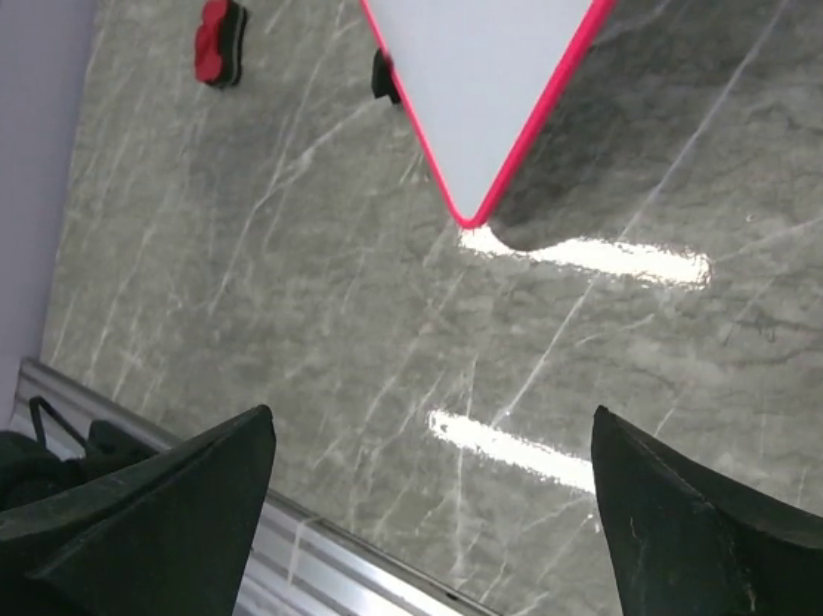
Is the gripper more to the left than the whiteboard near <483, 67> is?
Yes.
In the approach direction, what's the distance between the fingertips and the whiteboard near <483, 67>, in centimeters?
21.0 centimeters.
